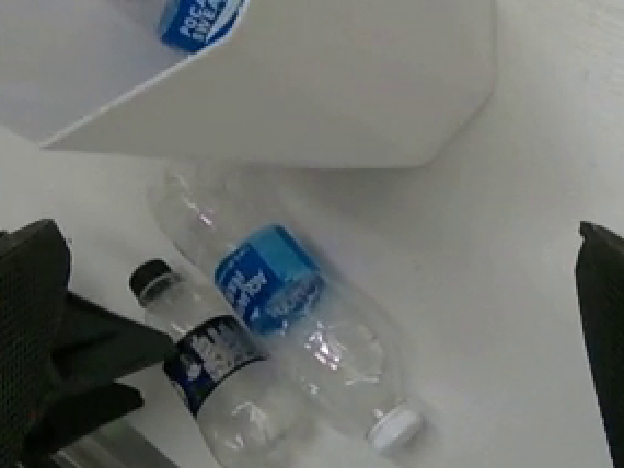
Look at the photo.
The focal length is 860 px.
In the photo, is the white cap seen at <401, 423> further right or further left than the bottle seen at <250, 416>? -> right
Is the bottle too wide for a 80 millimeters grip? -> no
